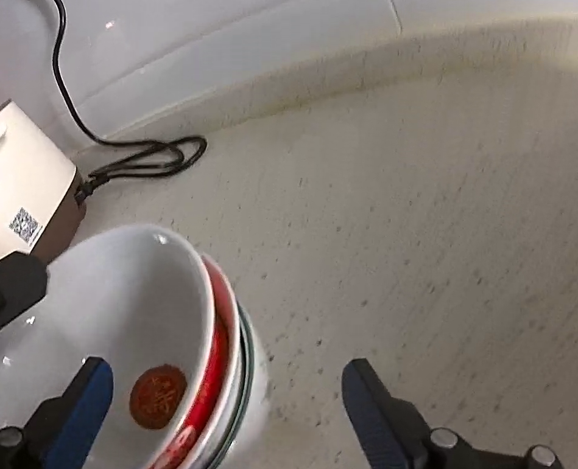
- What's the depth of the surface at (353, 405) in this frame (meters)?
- 0.100 meters
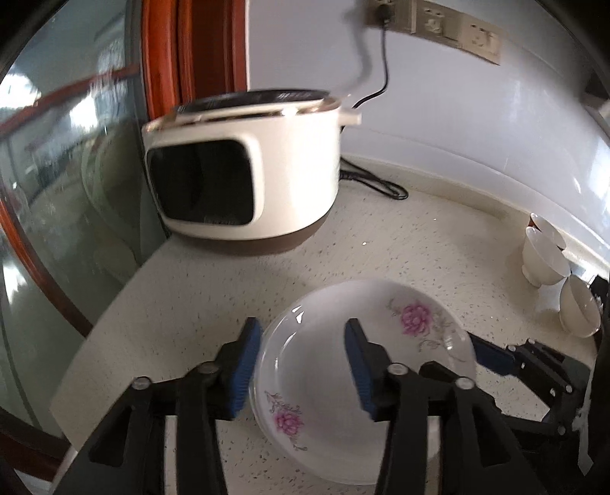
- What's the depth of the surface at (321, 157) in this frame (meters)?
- 0.210 meters
